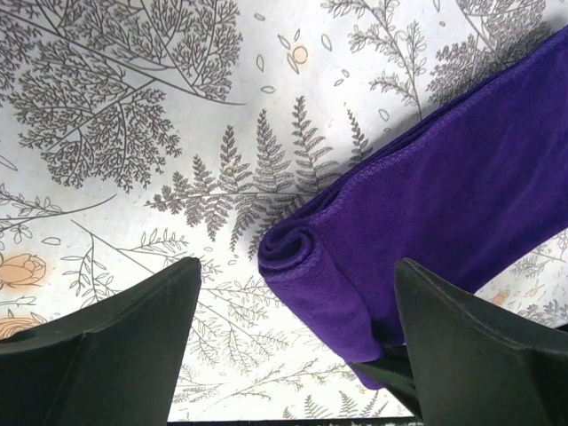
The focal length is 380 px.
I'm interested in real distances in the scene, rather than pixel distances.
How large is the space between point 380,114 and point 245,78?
0.077 meters

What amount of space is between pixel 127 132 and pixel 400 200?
0.491ft

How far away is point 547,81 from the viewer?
0.223m

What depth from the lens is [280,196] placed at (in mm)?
207

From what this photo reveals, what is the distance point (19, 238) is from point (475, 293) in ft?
0.972

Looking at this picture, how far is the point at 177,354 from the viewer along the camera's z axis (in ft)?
0.412

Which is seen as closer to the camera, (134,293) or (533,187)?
(134,293)

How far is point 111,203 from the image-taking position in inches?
7.03

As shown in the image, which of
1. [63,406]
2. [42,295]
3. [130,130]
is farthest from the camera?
[42,295]

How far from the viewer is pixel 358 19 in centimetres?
17.8

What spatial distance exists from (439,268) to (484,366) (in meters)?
0.200

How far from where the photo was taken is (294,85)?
0.182m

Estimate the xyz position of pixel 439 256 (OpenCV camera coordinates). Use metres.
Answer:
(0.108, 0.030, 0.258)

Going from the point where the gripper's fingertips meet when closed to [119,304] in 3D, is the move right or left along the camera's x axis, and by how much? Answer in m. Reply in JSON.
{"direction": "left", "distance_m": 0.047}

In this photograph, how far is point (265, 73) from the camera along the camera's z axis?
0.574ft

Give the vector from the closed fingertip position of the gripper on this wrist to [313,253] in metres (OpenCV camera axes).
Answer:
(0.010, -0.001, 0.040)

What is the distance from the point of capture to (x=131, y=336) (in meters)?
0.093

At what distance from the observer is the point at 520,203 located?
0.265m

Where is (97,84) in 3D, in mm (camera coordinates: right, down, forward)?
(-74, -51, 155)

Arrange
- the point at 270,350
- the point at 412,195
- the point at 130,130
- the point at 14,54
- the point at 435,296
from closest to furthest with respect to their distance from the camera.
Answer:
the point at 435,296
the point at 14,54
the point at 130,130
the point at 412,195
the point at 270,350

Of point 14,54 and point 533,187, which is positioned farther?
point 533,187

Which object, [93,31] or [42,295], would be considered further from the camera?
[42,295]

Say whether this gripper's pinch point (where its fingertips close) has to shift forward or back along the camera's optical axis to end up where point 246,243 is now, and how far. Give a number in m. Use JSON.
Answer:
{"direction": "forward", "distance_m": 0.065}

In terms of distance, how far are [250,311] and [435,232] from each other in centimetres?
13.0

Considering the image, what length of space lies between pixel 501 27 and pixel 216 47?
0.160 metres

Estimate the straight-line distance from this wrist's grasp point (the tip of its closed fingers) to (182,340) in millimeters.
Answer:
49

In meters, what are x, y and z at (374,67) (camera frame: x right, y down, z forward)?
(0.046, -0.074, 0.191)
